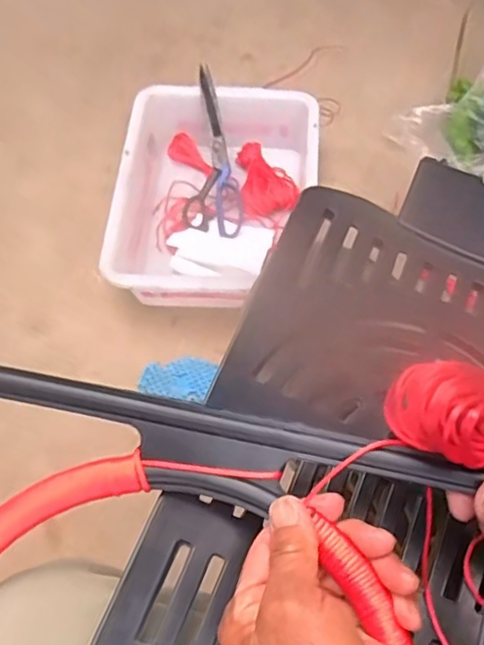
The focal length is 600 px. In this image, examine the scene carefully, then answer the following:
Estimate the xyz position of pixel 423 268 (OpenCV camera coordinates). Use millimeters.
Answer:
(129, -33, 419)

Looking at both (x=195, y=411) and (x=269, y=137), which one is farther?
(x=269, y=137)

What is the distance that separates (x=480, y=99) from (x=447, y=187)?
0.762 meters

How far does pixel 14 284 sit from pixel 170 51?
652mm

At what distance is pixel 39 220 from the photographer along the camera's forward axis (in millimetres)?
1150

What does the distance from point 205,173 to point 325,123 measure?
279mm

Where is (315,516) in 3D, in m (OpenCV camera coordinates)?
(0.037, 0.098, 0.282)

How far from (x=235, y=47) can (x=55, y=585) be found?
1.315 meters

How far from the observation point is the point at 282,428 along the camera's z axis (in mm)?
301

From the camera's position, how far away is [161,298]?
975 millimetres

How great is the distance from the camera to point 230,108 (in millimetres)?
1148

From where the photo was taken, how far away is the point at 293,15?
1.473 m

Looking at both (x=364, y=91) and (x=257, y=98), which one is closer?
(x=257, y=98)

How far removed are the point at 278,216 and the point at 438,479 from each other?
2.761 ft

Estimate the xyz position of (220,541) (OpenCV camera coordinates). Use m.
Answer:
(-0.011, 0.119, 0.308)

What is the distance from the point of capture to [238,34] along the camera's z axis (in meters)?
1.441

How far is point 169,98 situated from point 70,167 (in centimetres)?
22.9

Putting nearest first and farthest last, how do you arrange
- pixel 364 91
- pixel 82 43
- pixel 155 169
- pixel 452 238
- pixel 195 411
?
pixel 195 411
pixel 452 238
pixel 155 169
pixel 364 91
pixel 82 43

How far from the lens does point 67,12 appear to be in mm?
1519

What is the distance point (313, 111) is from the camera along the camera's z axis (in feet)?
3.595

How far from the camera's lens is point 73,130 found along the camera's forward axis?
4.283 ft

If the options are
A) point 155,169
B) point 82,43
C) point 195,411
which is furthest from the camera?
point 82,43

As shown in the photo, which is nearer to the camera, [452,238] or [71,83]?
[452,238]
